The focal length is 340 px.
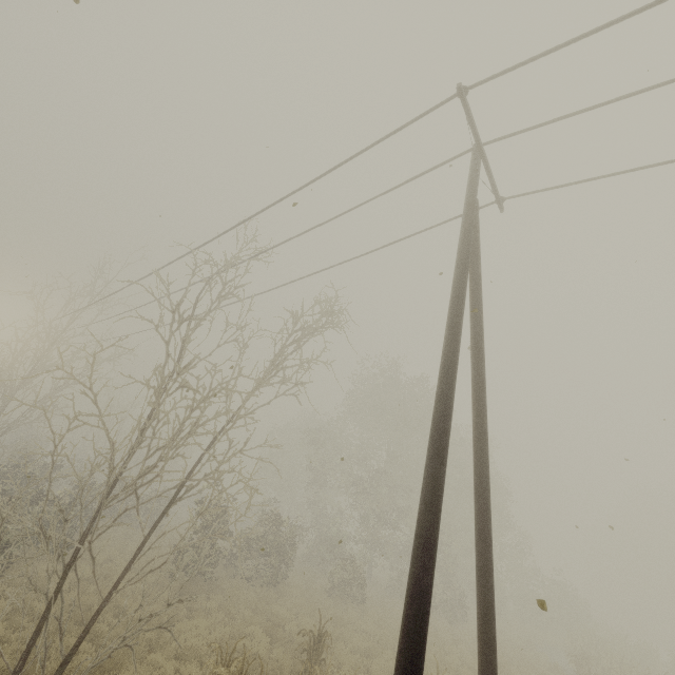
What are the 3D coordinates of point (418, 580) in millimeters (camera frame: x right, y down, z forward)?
(836, 2520, 3498)

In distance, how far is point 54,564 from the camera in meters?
5.56

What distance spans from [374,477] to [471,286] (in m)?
23.5

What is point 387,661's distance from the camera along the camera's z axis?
12.9m

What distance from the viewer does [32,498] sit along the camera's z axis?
610 inches

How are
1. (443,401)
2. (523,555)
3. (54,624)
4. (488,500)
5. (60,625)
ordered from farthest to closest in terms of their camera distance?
1. (523,555)
2. (54,624)
3. (60,625)
4. (488,500)
5. (443,401)

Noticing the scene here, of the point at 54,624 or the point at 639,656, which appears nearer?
the point at 54,624

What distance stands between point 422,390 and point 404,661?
26563mm

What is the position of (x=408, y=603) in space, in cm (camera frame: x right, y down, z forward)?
(73, 271, 344)

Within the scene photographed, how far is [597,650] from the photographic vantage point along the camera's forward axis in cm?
1877

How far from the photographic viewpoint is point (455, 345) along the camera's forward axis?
486 cm

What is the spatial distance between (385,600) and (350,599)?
12.5ft

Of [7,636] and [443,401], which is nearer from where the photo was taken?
[443,401]

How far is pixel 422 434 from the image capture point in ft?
89.5

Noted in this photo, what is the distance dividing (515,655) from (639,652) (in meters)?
12.4

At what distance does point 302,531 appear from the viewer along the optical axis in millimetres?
24016

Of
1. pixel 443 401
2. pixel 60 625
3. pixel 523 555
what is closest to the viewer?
pixel 443 401

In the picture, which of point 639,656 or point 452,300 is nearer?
point 452,300

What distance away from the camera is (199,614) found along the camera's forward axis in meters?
11.8

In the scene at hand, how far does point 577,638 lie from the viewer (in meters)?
21.1
